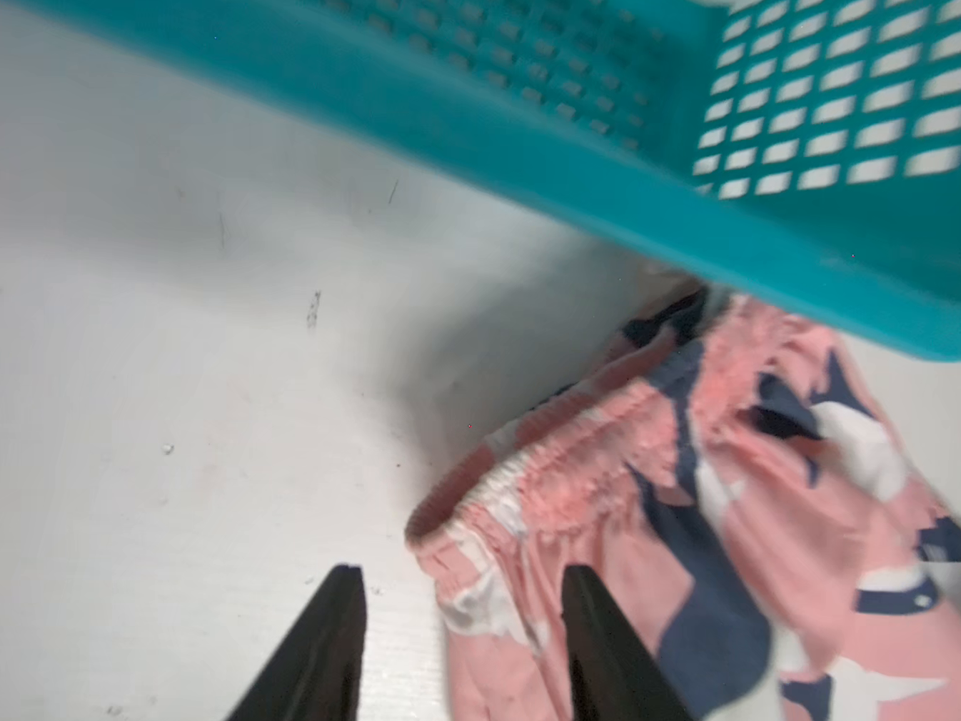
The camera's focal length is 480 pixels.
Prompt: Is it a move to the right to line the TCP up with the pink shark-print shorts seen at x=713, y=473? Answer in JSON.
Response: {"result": true}

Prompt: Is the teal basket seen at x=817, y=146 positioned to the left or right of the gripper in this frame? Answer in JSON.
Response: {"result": "right"}

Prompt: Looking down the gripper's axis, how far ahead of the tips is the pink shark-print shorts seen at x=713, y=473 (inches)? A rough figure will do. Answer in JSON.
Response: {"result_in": 2}

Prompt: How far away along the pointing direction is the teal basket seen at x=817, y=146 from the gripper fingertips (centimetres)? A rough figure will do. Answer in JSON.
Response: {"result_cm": 9}

